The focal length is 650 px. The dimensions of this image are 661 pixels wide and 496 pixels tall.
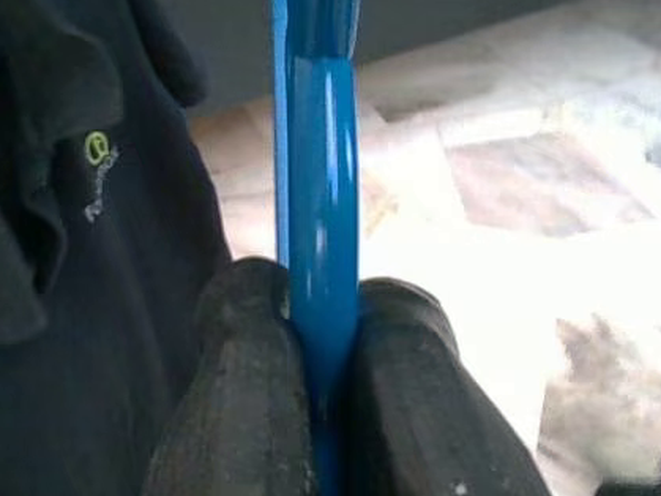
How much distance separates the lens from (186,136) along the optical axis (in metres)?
0.458

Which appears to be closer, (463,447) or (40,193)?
(463,447)

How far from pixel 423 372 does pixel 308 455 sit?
1.5 centimetres

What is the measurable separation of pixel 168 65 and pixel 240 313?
39.9cm

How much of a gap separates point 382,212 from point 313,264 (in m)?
1.037

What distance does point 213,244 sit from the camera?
0.530 metres

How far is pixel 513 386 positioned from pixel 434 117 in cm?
58.0

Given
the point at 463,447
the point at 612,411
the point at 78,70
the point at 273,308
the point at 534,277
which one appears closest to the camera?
the point at 463,447

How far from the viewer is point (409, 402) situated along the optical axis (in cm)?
6.5

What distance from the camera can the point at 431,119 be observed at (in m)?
1.265

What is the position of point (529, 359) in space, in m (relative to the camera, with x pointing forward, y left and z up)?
(0.917, -0.275, -0.156)

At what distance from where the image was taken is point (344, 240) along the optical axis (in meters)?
0.078

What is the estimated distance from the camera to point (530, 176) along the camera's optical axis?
1148 millimetres

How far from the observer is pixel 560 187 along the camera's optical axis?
1.128 m

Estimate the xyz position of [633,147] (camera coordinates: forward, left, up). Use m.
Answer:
(1.183, -0.529, 0.175)

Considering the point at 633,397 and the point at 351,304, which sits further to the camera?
the point at 633,397

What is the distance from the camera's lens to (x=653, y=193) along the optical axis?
1107 mm

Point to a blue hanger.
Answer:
[316,127]
